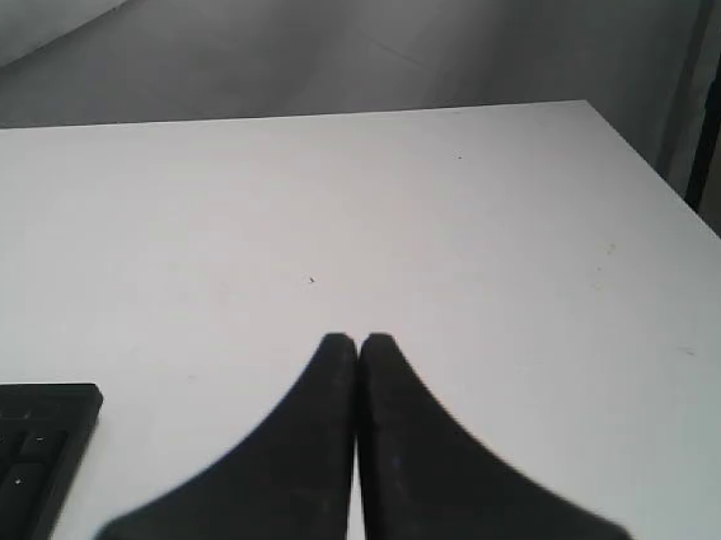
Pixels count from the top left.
Input: Depth estimate for the black stand leg seen at (719, 83), please.
Output: Around 0.813 metres.
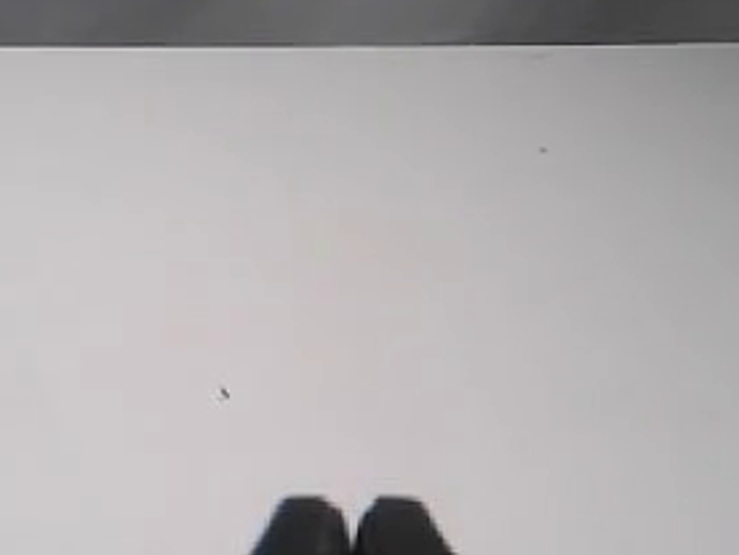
Input: Depth estimate for the spot at pixel (585, 502), please.
Output: Around 0.372 metres.
